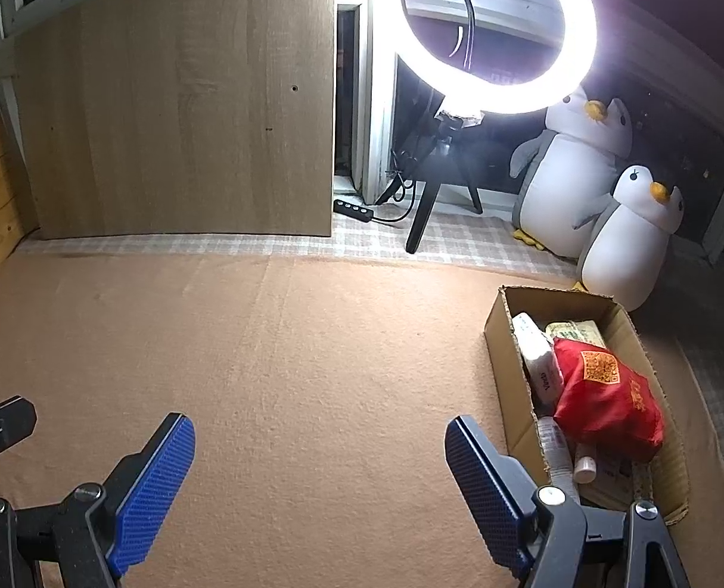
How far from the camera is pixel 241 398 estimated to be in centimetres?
31.7

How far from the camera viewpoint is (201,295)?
414 mm

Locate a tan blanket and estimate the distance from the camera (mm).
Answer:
(292, 382), 335 mm

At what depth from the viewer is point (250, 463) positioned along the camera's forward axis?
0.890 ft

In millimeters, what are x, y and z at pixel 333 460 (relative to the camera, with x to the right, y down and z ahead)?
(-21, 137, 282)

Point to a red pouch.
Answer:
[605, 403]

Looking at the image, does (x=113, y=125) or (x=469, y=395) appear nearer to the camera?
(x=469, y=395)

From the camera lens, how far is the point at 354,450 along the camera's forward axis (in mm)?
289

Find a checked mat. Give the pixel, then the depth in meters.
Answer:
(471, 239), 0.546 meters

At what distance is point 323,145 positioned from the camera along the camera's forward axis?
45.1cm

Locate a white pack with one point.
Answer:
(537, 358)

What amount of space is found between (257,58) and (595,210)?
1.571ft

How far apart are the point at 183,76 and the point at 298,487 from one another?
503 millimetres

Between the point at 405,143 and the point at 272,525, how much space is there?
521 mm

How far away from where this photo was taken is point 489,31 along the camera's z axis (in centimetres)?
33.8

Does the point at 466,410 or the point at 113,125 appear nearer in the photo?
the point at 466,410

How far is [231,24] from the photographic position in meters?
0.356

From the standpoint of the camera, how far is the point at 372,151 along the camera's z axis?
53.6cm

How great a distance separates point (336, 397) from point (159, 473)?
25.8 centimetres

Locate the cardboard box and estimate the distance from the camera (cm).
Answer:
[505,358], 32.8 cm

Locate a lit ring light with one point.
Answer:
(488,6)

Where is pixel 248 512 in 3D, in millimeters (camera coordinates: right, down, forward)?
(-85, 170, 240)

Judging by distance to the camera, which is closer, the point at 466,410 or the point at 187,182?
the point at 466,410
